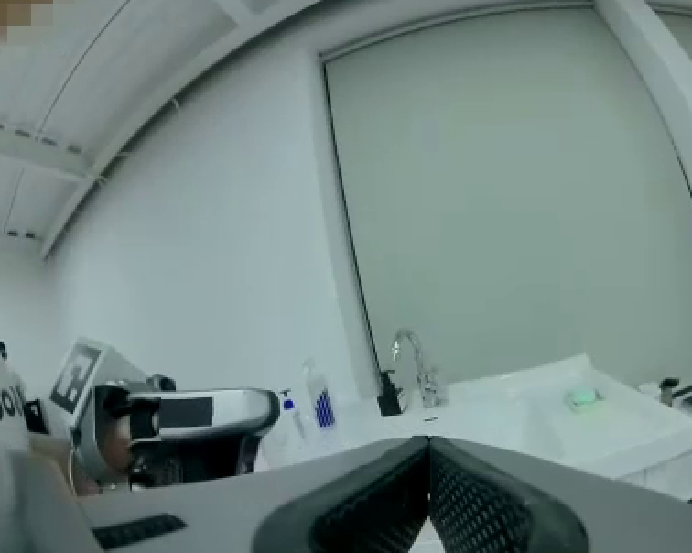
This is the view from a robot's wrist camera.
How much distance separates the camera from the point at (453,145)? 105.5 cm
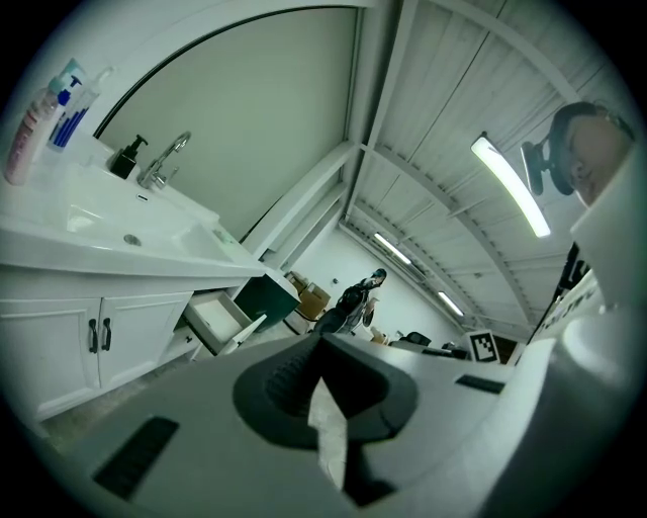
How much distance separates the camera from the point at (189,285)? 37.8 cm
